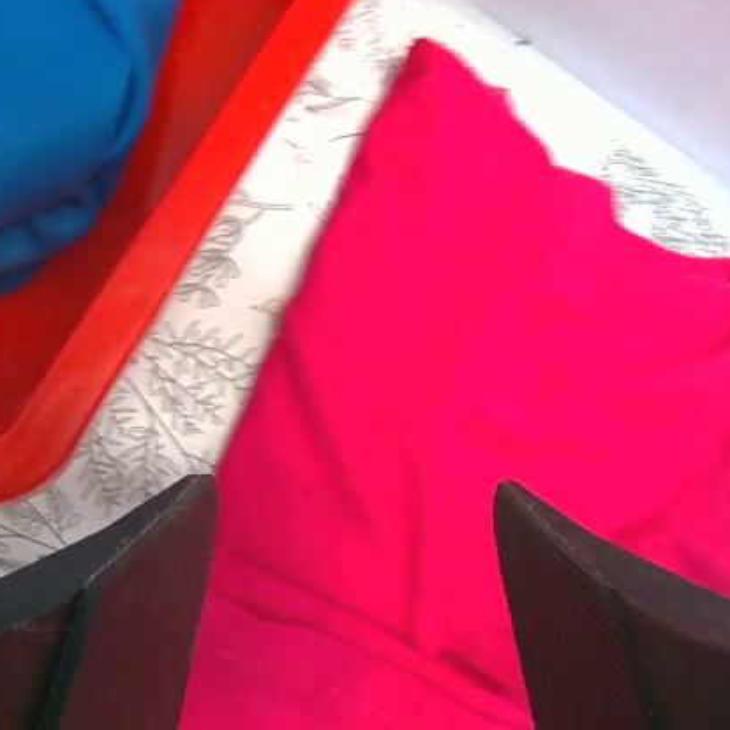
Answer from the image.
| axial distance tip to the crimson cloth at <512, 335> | 11.3 centimeters. |
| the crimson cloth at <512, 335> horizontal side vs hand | Right. |
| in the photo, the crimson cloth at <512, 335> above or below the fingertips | Above. |
